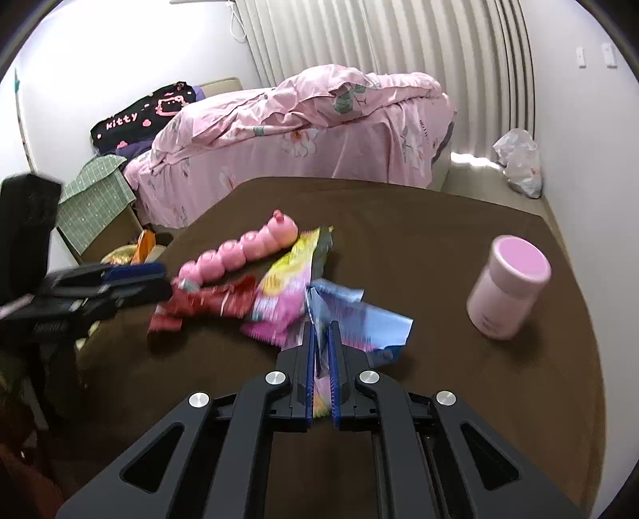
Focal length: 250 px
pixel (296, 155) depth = 0.506 metres
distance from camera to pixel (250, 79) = 2.116 metres
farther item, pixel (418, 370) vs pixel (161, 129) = Pixel (161, 129)
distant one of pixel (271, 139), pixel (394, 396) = Pixel (271, 139)
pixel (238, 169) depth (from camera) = 0.634 metres
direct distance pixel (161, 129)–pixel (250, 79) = 1.307 metres
